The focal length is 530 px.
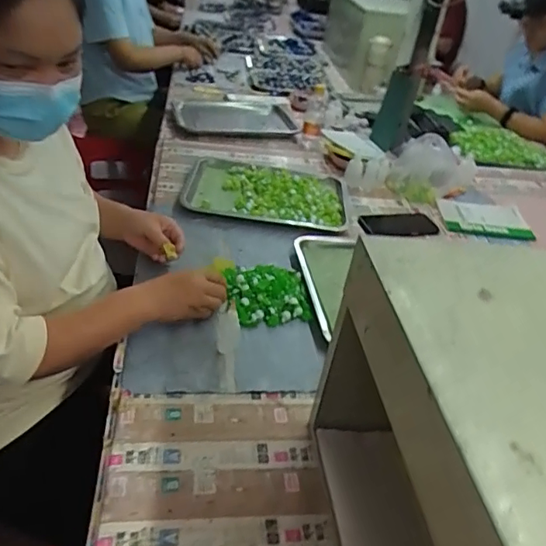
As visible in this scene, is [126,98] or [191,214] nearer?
[191,214]

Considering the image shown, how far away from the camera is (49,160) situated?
28.35 inches

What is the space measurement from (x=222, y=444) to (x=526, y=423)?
0.380m

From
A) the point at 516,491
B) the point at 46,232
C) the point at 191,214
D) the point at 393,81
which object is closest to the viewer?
the point at 516,491

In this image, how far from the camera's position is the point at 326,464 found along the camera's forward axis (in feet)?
2.042

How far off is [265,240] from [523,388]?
67.0 cm

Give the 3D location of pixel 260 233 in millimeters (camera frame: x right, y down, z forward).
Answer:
(-23, -76, 1018)

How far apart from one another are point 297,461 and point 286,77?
163.7 centimetres

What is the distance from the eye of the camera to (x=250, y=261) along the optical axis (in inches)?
38.22

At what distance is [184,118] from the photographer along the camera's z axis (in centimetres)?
166.1

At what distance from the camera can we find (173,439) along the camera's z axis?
0.627 meters

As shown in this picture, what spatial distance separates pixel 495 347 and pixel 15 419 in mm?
661

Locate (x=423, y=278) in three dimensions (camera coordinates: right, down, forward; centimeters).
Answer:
(13.5, 0.4, 47.5)

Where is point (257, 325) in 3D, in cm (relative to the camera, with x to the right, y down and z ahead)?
(-2.3, 7.9, 80.6)

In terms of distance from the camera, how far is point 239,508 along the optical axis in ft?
1.866

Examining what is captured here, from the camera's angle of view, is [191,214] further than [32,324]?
Yes

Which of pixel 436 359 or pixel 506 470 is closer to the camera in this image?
pixel 506 470

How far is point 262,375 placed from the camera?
723mm

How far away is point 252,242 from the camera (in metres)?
0.989

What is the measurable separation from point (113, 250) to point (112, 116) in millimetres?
1027

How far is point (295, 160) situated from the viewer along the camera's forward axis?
131.2 centimetres

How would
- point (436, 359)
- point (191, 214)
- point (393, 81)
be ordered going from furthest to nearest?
1. point (393, 81)
2. point (191, 214)
3. point (436, 359)

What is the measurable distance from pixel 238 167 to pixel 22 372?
2.233ft
